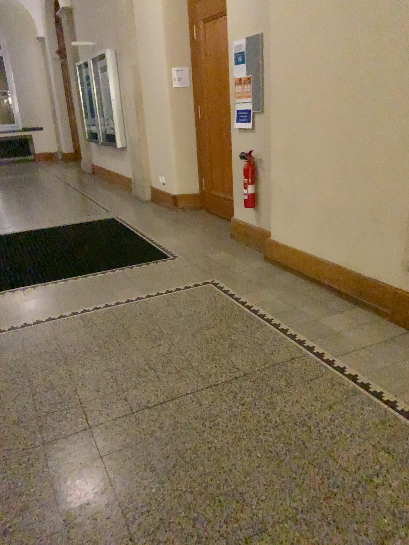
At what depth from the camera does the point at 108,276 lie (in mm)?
3812

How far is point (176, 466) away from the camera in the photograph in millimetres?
1762

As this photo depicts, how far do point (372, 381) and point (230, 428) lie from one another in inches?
29.9

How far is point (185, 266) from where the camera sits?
3.99m

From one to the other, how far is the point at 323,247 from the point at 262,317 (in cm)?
77

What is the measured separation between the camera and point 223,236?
4.78 metres

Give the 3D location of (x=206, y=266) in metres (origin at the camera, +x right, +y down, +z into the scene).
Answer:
(0.03, 0.00, 3.97)

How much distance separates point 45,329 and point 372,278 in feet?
7.04

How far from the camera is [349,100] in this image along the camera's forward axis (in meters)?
2.77

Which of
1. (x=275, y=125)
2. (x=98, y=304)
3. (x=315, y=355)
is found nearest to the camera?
(x=315, y=355)

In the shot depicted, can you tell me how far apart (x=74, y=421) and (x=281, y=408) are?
3.08ft

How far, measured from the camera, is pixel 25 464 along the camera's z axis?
5.98 ft

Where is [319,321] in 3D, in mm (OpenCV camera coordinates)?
(730, 346, 2852)

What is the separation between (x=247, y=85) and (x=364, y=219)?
5.90 ft

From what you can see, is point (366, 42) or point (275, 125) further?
point (275, 125)

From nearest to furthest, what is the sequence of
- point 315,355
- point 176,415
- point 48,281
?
point 176,415 → point 315,355 → point 48,281

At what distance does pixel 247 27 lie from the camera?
3.81 m

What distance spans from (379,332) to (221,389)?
3.53ft

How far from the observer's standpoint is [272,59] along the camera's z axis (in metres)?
3.39

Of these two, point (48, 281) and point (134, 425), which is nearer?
point (134, 425)

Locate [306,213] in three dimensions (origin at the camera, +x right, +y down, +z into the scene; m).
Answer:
(0.77, -0.40, 3.40)

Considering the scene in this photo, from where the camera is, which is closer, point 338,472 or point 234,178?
point 338,472

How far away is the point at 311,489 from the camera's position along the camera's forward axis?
1.63 m
